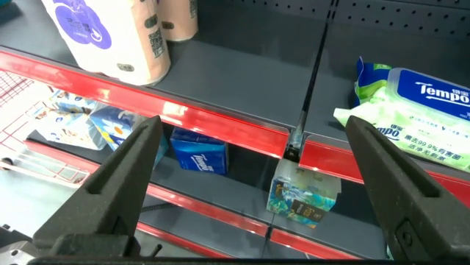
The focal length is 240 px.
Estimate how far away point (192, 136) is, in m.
0.644
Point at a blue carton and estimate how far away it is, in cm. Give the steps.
Position in the image: (200, 150)
Edges: (172, 145), (227, 161)
Span in the image = √((227 − 172)² + (161 − 145)²) = 57 px
True span ≈ 15.5 cm
Depth = focal length × true span / span in the image = 240 × 15.5 / 57 = 65.3 cm
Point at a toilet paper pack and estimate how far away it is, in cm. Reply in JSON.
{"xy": [110, 29], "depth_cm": 30.4}
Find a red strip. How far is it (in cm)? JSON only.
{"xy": [283, 238], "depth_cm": 65.8}
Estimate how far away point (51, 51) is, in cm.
43.5
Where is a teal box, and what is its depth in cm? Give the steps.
Position in the image: (304, 191)
Edges: (271, 183), (333, 205)
Span in the image = √((333 − 271)² + (205 − 183)²) = 66 px
True span ≈ 13.3 cm
Depth = focal length × true span / span in the image = 240 × 13.3 / 66 = 48.4 cm
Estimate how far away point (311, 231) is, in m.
0.649
